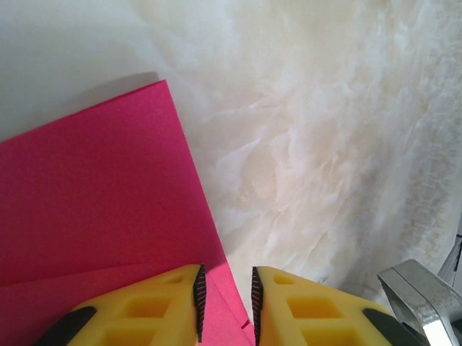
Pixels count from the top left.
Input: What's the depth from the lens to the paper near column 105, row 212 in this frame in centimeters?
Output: 6.8 cm
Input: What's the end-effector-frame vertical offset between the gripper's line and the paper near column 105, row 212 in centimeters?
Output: 3.4 cm up
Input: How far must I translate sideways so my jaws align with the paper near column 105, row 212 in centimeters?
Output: 3.0 cm to the left
